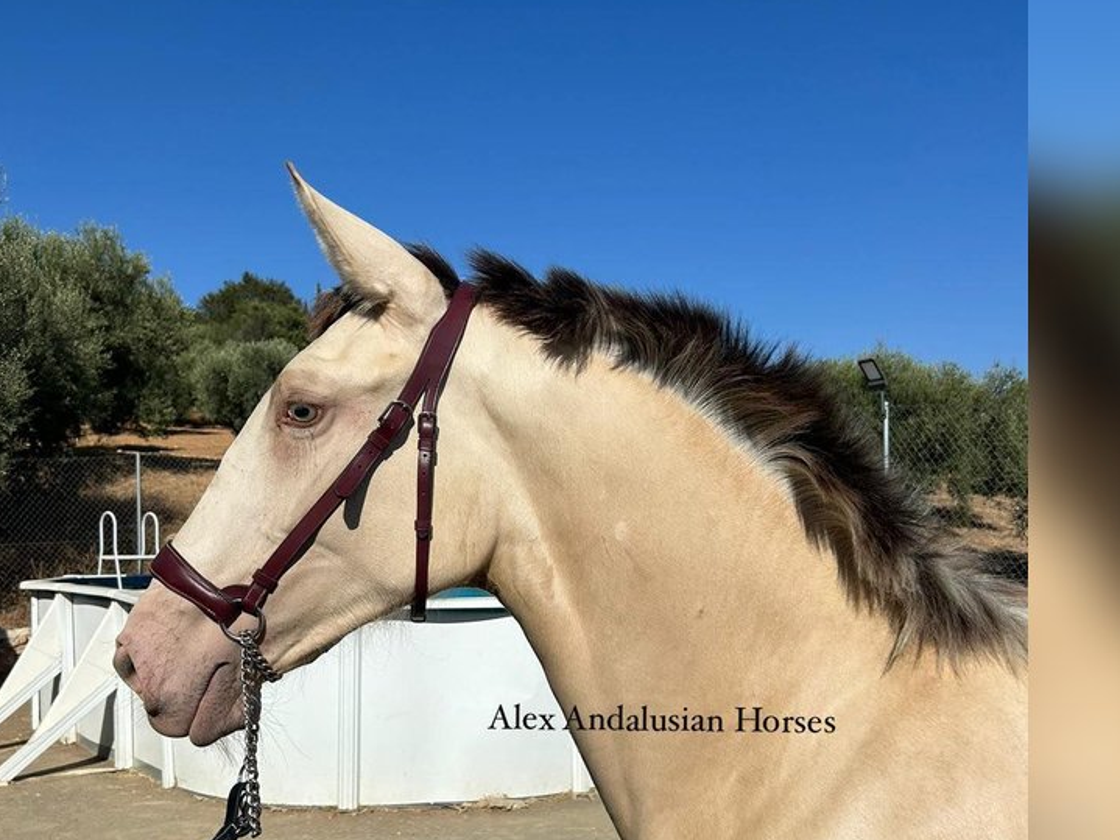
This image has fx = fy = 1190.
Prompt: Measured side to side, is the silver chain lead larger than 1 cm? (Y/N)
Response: Y.

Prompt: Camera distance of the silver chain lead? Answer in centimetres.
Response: 149

